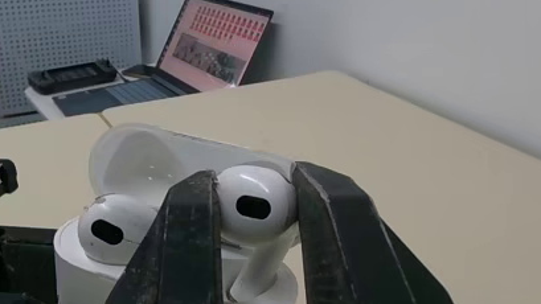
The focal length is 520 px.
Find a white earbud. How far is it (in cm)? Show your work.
Pixel: (114, 224)
Opposite edges: (92, 258), (130, 197)
Apparent size = √((130 - 92)² + (258 - 197)²) = 72 px
Physical size ≈ 1.5 cm
Distance from the camera = focal length · physical size / apparent size = 520 · 1.5 / 72 = 10.8 cm
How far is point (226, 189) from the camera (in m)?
0.10
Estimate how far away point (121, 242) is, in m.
0.11
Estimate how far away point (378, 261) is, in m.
0.07
